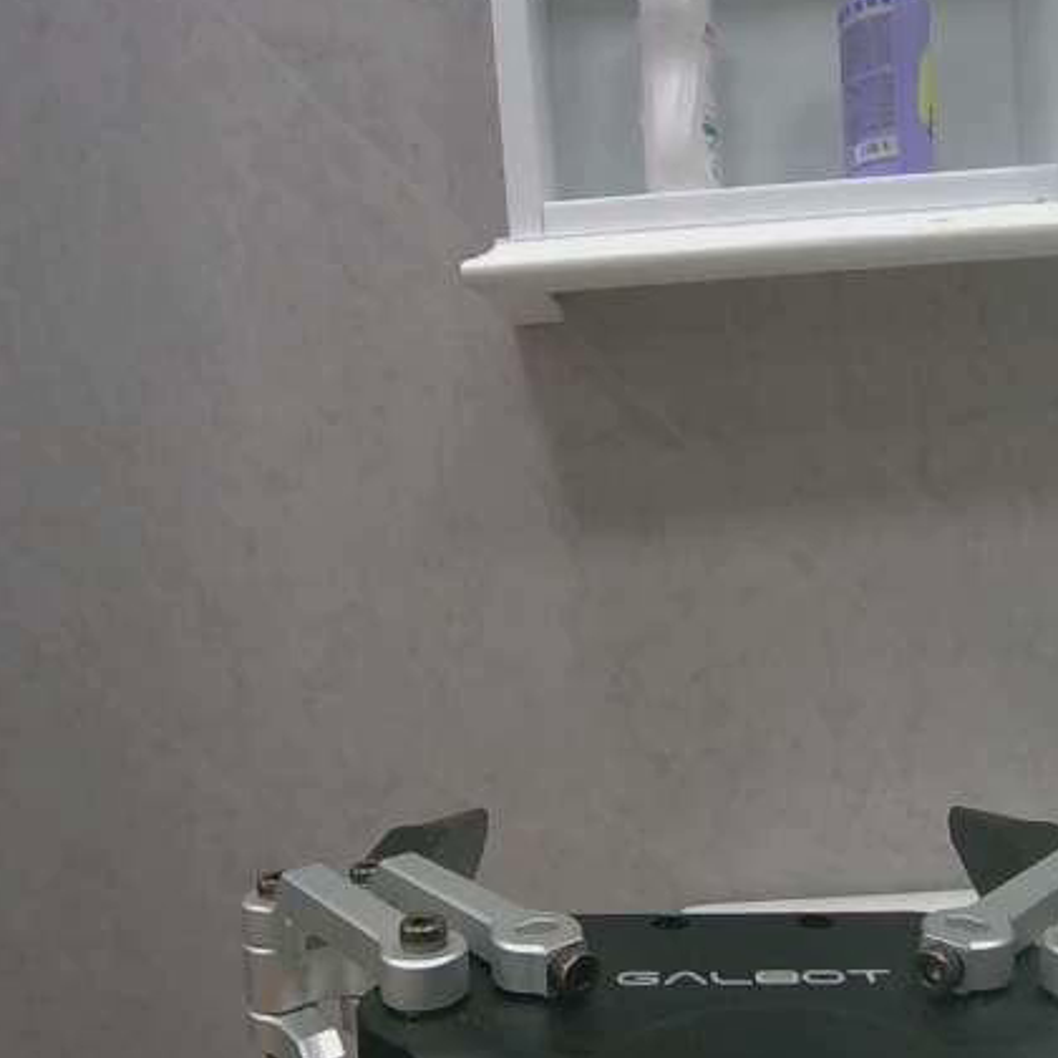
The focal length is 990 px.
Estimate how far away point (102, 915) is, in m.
0.630
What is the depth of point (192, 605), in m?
0.605
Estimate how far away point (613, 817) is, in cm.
61.2
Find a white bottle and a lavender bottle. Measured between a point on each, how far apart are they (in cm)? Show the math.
White bottle: pixel (678, 132), depth ≈ 49.2 cm
Lavender bottle: pixel (893, 26), depth ≈ 46.8 cm
Gap across the image ≈ 11.0 cm
Depth gap = 49.2 − 46.8 = 2.4 cm
Total distance = √(gap across the image² + depth gap²) = √(11.0² + 2.4²) = 11.3 cm
